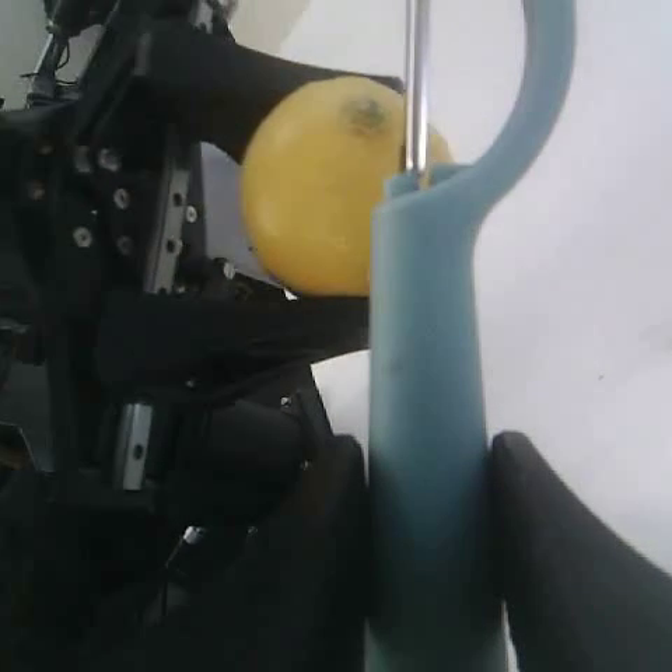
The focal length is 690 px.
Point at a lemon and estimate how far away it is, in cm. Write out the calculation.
Pixel: (322, 154)
Endpoints: (290, 289), (343, 77)
Size in the image = √((343 − 290)² + (289 − 77)²) = 219 px
True size ≈ 5.1 cm
Depth = focal length × true size ÷ size in the image = 690 × 5.1 ÷ 219 = 16.1 cm
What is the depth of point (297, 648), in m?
0.061
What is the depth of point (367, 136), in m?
0.151
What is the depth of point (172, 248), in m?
0.207
